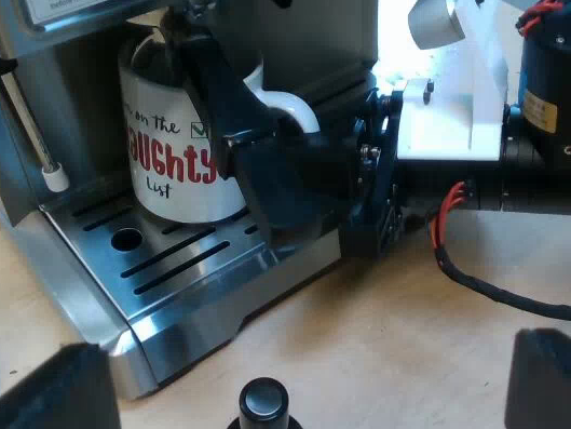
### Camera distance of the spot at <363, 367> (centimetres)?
about 40.8 centimetres

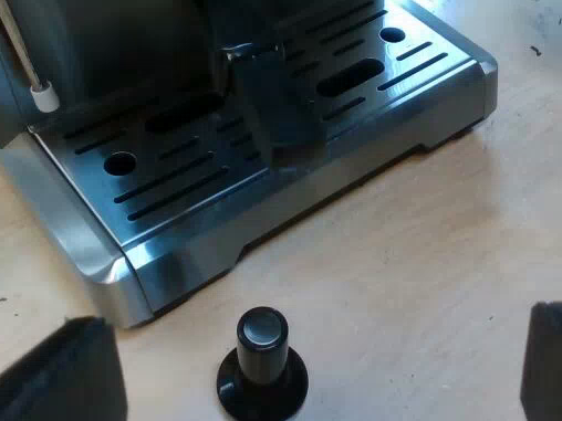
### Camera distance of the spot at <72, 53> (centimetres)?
about 39.1 centimetres

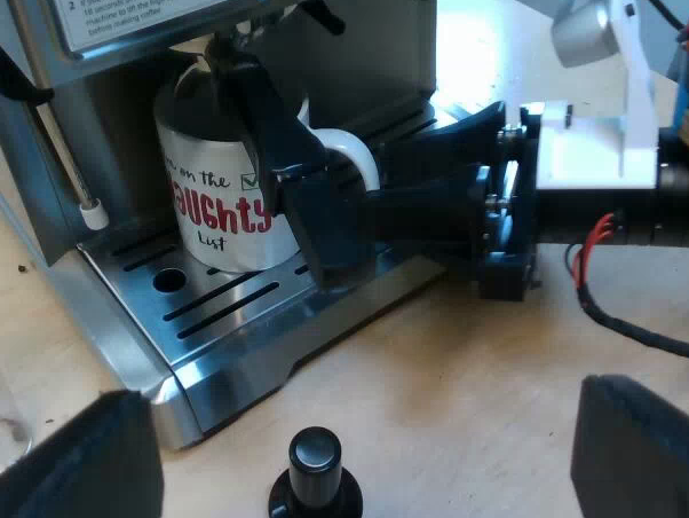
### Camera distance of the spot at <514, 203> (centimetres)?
about 32.2 centimetres

